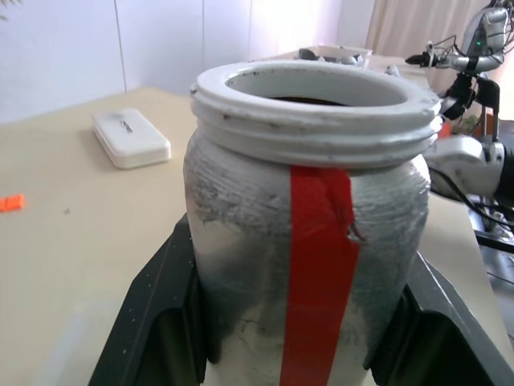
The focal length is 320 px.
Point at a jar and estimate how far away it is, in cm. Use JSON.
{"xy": [306, 173], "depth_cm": 5.4}
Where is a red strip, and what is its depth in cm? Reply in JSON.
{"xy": [303, 357], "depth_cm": 6.2}
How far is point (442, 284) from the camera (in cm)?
6.3
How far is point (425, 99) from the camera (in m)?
0.060
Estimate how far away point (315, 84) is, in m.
0.070
